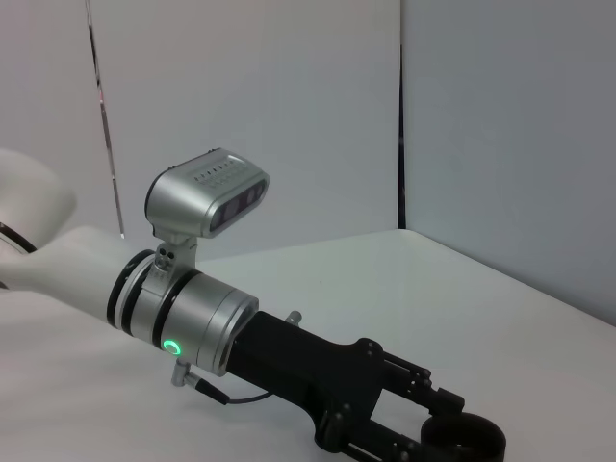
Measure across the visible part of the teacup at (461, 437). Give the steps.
True span ≈ 5.1 cm
Edge pixels: (421, 437), (504, 437)
Span in pixels = 504 − 421 = 83 px
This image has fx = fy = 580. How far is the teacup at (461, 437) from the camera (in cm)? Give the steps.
Distance from the camera = focal length × true span / span in pixels = 580 × 5.1 / 83 = 35.6 cm
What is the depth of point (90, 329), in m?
0.600
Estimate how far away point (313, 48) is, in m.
0.771
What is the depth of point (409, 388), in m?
0.381
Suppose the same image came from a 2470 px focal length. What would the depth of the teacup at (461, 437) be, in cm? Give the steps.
Distance from the camera = focal length × true span / span in pixels = 2470 × 5.1 / 83 = 151.8 cm
